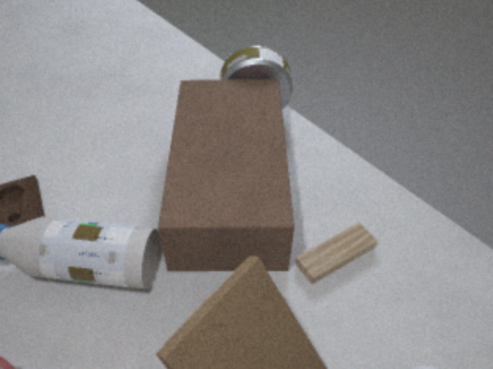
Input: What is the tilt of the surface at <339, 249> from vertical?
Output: 89°
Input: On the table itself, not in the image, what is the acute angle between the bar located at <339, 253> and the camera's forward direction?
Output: 58°
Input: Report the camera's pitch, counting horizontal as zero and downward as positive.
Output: 47°
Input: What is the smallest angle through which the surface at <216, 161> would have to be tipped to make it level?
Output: 0°
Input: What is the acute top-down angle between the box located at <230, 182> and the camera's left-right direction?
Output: 89°
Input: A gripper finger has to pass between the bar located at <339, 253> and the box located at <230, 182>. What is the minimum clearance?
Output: 0.6 centimetres
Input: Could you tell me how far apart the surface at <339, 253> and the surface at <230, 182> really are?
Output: 11.7 centimetres
